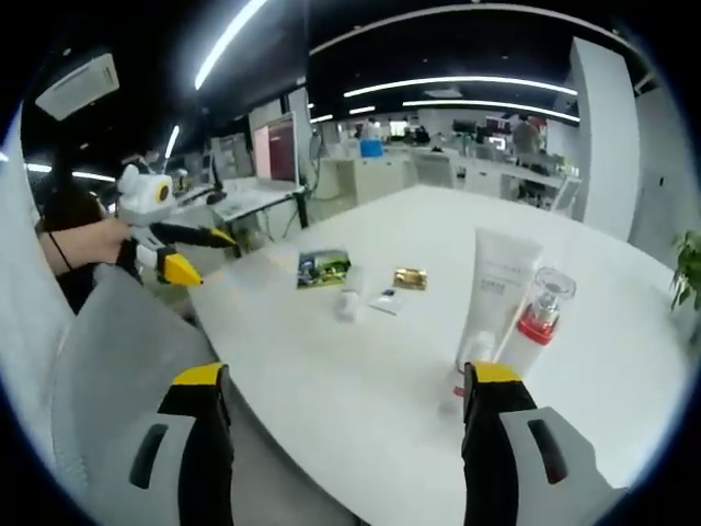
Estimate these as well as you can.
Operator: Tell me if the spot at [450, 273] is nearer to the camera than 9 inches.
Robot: No
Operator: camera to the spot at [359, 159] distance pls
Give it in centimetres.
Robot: About 283.7 centimetres
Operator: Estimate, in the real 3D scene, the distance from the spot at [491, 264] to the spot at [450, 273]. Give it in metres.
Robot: About 0.292 metres
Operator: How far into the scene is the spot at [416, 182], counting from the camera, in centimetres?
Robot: About 206.3 centimetres
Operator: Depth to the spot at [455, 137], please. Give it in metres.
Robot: About 4.144 metres
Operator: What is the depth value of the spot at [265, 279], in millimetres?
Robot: About 495 millimetres
